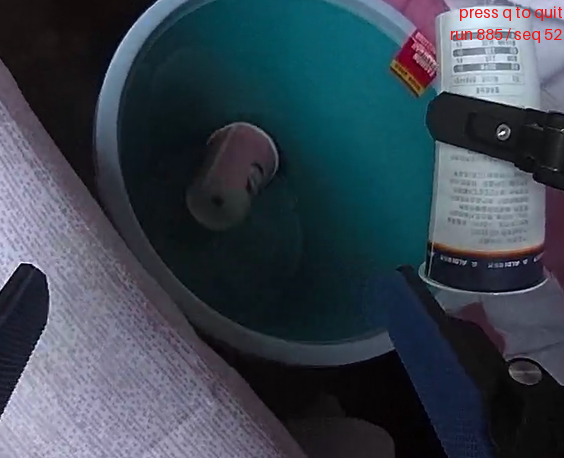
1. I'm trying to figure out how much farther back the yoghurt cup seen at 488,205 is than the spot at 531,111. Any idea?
around 2.6 cm
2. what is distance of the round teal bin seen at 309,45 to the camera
around 32.6 cm
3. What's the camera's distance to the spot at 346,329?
around 26.5 cm
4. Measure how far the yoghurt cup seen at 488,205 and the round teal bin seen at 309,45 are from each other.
around 20.8 cm
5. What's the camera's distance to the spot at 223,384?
around 15.7 cm
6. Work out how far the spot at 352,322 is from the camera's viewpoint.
around 27.7 cm
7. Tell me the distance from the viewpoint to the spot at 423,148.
around 33.0 cm
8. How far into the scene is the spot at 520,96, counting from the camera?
around 16.1 cm
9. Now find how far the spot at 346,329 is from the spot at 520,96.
around 15.6 cm
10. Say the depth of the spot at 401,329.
around 11.1 cm
